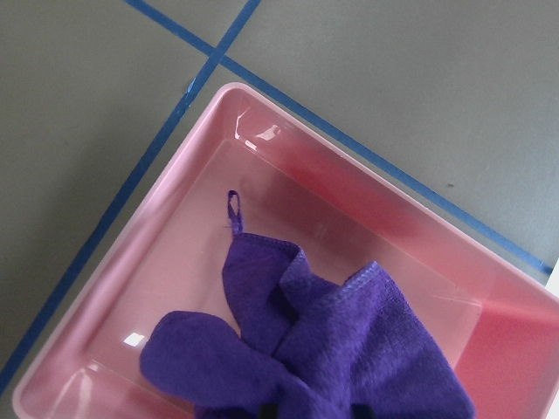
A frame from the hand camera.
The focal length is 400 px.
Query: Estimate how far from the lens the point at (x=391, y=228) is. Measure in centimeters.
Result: It's about 36.1 cm away.
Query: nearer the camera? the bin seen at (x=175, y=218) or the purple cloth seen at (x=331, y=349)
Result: The purple cloth.
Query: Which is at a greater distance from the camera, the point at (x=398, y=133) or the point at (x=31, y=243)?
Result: The point at (x=398, y=133) lies farther out.
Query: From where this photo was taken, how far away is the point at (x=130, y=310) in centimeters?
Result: The point at (x=130, y=310) sits about 33.9 cm away.
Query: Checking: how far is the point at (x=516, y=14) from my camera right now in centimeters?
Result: That's 43.6 cm.
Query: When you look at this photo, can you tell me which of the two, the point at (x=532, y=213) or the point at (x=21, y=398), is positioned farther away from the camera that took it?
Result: The point at (x=532, y=213) is farther.
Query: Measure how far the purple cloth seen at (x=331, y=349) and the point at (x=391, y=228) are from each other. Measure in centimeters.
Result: About 20.4 cm, straight-line.
